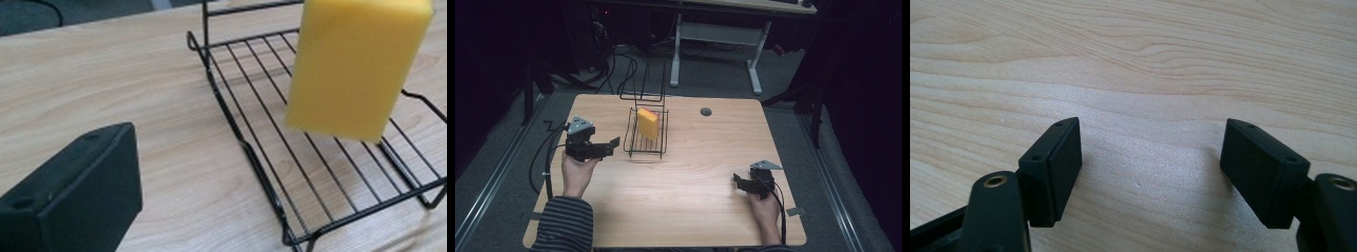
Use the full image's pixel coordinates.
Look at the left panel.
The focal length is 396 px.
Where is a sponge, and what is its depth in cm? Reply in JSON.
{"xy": [358, 51], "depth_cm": 22.9}
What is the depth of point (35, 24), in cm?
138.1
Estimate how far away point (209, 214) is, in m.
0.27
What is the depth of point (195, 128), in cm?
32.2
